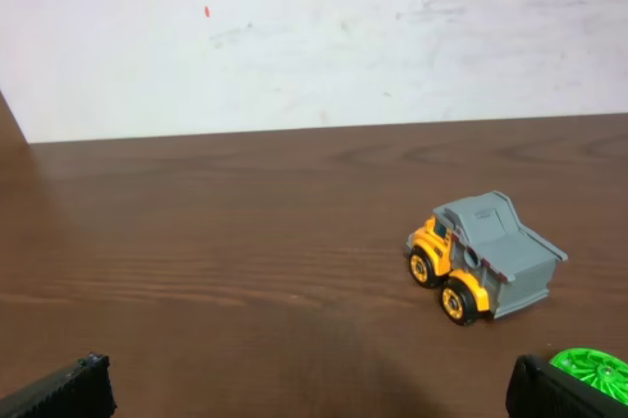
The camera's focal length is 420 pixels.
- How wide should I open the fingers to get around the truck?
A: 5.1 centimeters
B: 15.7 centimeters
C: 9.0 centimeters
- C
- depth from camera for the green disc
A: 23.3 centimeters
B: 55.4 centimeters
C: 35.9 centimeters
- A
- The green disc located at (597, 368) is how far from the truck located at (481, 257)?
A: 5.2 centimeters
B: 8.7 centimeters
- B
